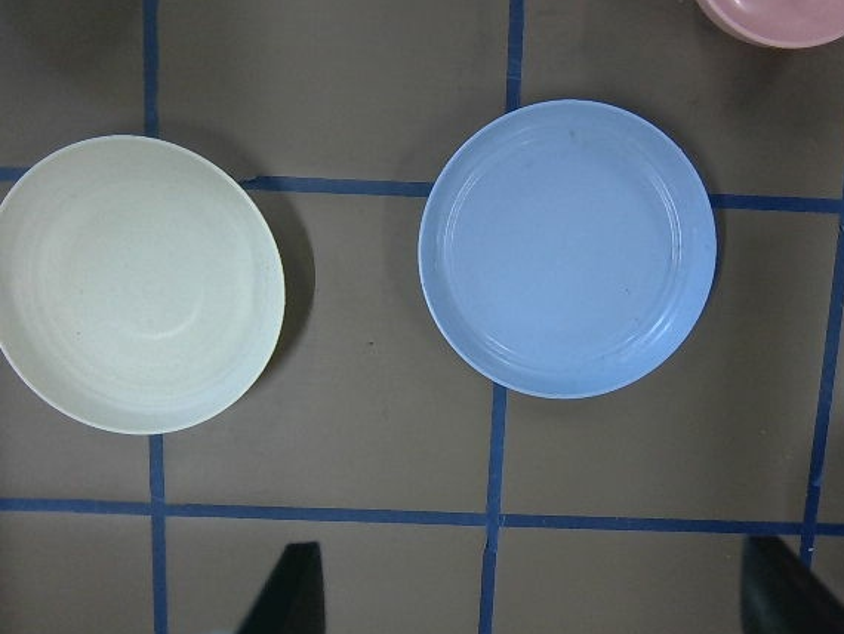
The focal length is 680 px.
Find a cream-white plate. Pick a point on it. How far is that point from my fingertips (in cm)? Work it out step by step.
Where the fingertips would meet: at (528, 559), depth ~ 16.0 cm
Cream-white plate: at (142, 299), depth ~ 48.0 cm
Ahead = object depth - fingertip depth = 48.0 - 16.0 = 32.0 cm
Right of the fingertips ~ -24.9 cm
Down from the fingertips ~ -6.1 cm
Distance = sqrt(ahead**2 + right**2 + down**2) = sqrt(32.0**2 + (-24.9)**2 + (-6.1)**2) = 41.0 cm
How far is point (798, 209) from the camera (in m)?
0.489
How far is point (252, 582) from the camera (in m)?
0.517
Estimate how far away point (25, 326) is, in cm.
47.2
